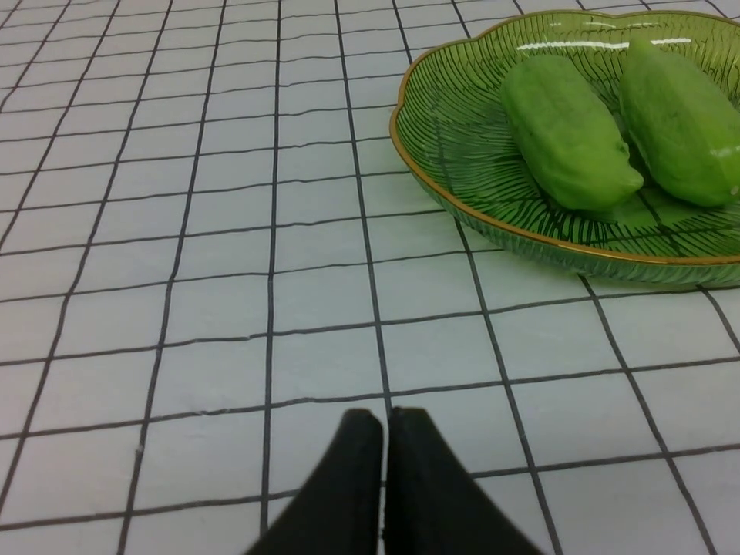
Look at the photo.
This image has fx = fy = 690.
Has point (302, 471) got more than 7 inches of space between it and the camera?
=> Yes.
If I'm looking through this camera, how far away is point (355, 266)?
=> About 13.2 inches.
At what distance from the camera does point (492, 408) appear?
=> About 10.7 inches.
From the camera, how far is point (490, 212)?
=> About 14.0 inches.
Tell me which of point (420, 448) and point (61, 143) sits nearer to the lens.
=> Point (420, 448).
Range to point (285, 216)?
=> About 14.4 inches.
How far apart, point to point, are point (302, 471) and point (285, 216)?
=> About 6.0 inches.
